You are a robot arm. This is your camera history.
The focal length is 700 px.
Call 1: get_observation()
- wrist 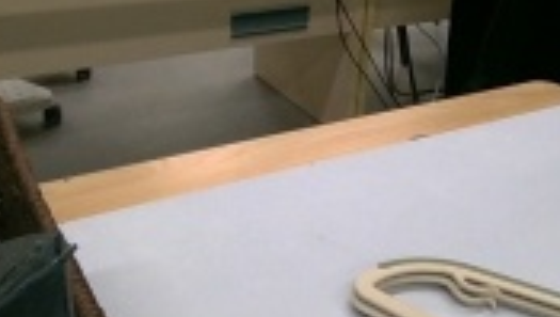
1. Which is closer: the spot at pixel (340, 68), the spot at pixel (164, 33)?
The spot at pixel (164, 33)
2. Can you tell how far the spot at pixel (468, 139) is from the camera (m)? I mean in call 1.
0.62 m
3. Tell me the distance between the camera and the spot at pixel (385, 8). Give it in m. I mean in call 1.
1.84 m
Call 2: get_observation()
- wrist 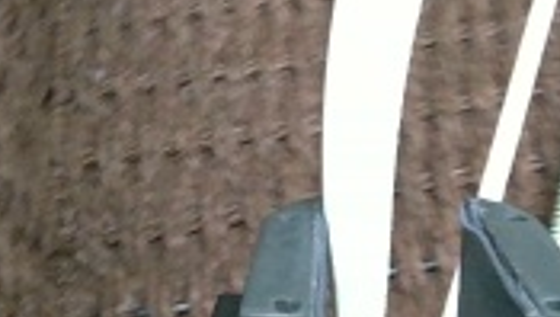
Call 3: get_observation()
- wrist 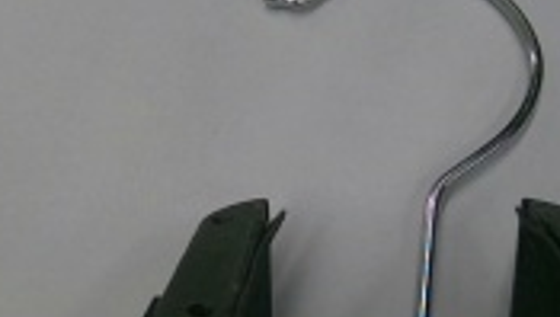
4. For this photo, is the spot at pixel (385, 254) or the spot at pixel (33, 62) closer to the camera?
The spot at pixel (385, 254)
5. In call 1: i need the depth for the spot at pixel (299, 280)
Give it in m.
0.43 m
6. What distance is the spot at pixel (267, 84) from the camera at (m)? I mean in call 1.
2.33 m
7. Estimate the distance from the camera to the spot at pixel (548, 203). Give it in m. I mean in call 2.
0.21 m
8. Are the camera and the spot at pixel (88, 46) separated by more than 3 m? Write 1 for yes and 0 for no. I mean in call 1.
0
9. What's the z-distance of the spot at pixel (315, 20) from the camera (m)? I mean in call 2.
0.24 m
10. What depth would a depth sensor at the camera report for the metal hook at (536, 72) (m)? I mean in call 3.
0.13 m
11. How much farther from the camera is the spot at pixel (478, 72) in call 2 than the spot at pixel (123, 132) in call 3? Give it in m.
0.10 m
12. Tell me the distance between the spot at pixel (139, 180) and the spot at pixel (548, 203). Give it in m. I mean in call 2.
0.12 m
